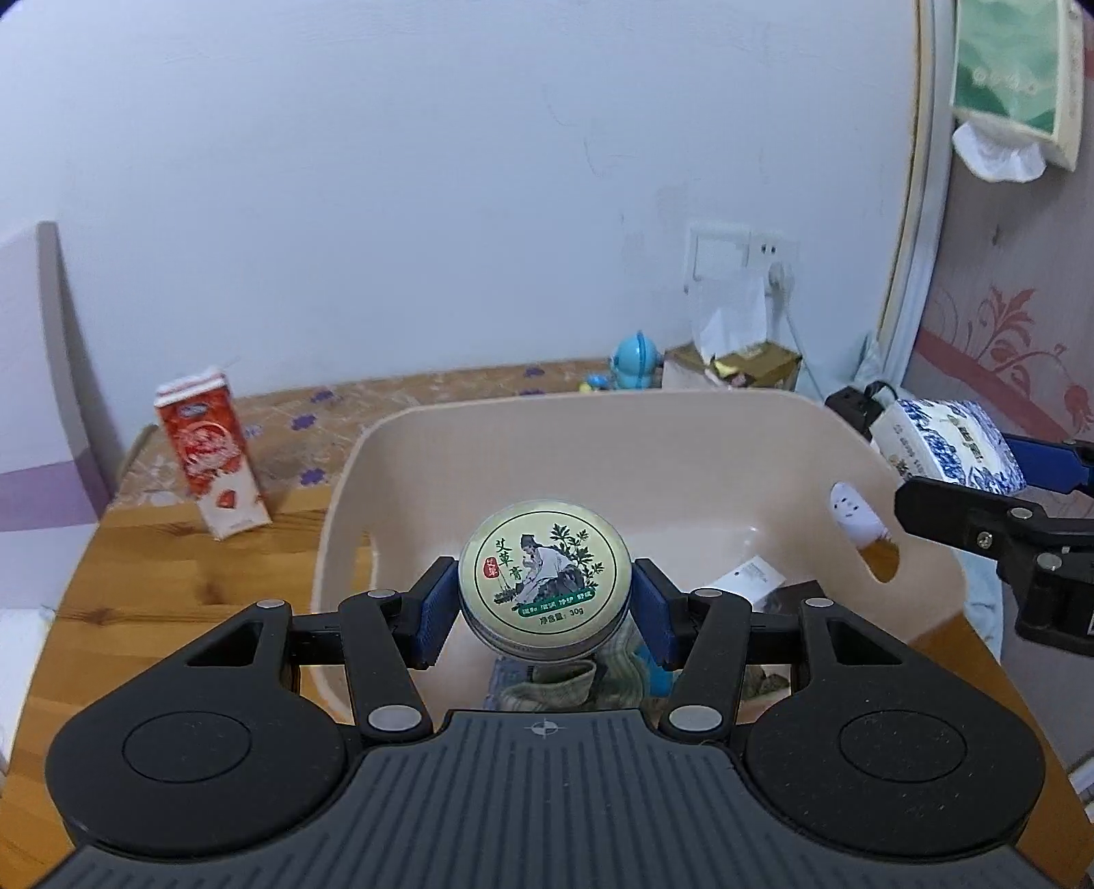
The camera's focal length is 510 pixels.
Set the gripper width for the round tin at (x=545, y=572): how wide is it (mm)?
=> About 46 mm, judging by the image.
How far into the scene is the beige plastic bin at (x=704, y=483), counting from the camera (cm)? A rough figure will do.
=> The beige plastic bin at (x=704, y=483) sits about 35 cm away.
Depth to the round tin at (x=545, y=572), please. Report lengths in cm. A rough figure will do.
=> It's 13 cm away.
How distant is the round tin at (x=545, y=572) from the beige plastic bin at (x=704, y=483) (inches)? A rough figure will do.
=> About 10 in, straight-line.
